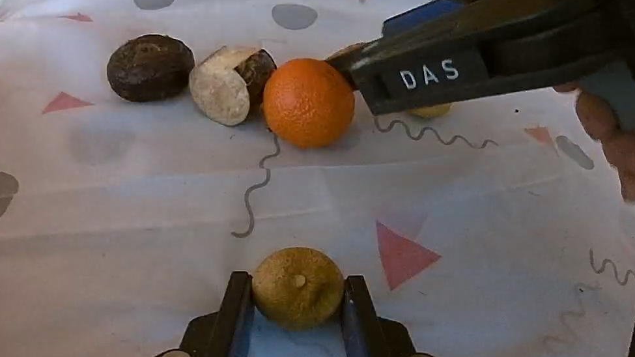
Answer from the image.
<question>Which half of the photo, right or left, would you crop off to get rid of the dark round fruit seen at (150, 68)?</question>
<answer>left</answer>
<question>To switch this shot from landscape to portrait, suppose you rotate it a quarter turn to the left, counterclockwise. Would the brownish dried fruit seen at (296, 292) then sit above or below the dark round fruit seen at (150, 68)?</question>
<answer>above</answer>
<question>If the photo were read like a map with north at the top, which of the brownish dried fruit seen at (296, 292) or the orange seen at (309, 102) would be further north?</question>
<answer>the orange</answer>
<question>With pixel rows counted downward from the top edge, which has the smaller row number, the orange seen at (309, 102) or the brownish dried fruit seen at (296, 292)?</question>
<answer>the orange</answer>
